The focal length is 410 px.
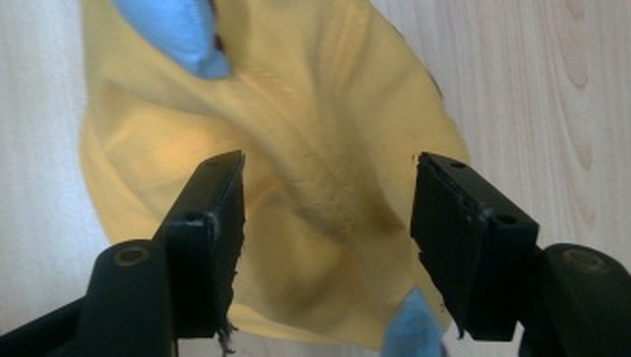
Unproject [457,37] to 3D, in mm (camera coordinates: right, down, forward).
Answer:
(82, -83, 245)

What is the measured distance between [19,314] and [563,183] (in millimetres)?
323

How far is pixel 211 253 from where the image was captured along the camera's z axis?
73 millimetres

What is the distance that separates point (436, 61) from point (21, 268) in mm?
254

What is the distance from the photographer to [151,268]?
0.06m

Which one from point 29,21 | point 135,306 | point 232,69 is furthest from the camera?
point 29,21

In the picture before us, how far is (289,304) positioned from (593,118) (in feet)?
0.77

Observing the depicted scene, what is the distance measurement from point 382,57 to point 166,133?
72 mm

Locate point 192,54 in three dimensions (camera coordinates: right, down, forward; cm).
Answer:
(-2.2, -2.2, 7.1)

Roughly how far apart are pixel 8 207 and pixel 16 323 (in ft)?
0.20

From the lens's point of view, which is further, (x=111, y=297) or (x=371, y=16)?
(x=371, y=16)

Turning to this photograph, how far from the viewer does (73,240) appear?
0.688ft

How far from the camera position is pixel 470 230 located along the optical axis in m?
0.08

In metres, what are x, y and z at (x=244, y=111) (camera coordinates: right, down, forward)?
(-0.017, -0.016, 0.096)

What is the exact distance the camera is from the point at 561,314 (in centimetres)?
6.4

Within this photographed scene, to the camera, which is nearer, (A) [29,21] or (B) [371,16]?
(B) [371,16]

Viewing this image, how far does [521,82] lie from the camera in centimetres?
25.6

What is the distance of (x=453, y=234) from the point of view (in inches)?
3.34

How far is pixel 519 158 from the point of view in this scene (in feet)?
0.85

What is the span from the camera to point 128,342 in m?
0.05

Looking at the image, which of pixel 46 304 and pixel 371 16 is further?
pixel 46 304

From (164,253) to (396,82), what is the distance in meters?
0.09

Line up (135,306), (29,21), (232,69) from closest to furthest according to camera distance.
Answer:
1. (135,306)
2. (232,69)
3. (29,21)
